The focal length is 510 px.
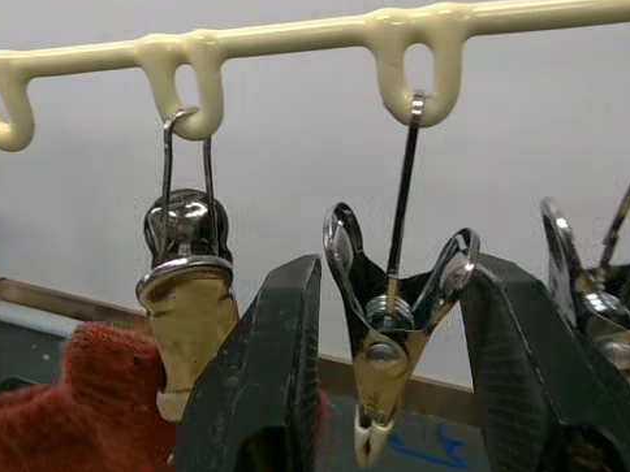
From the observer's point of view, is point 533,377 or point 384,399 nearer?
point 533,377

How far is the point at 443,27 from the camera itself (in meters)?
0.096

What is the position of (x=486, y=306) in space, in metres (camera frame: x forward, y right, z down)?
(0.085, 0.029, 0.012)

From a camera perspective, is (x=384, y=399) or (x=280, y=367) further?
(x=384, y=399)

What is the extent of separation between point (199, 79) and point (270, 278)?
45 mm

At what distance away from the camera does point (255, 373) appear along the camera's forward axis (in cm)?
6.9

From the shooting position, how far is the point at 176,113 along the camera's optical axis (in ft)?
0.380

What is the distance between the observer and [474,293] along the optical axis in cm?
9.0

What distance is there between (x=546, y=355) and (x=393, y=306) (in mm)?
33

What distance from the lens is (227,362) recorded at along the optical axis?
0.237ft

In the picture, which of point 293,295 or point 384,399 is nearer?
point 293,295

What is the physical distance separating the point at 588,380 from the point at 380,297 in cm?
4.0

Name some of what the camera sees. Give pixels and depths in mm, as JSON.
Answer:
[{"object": "bare silver clip", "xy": [392, 333], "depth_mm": 97}]

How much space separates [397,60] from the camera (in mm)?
103

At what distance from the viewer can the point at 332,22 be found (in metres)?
0.101

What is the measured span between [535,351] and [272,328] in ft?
0.123

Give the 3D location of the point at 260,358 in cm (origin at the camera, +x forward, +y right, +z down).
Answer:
(7.1, -0.7, 1.7)

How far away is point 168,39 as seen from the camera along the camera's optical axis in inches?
4.14
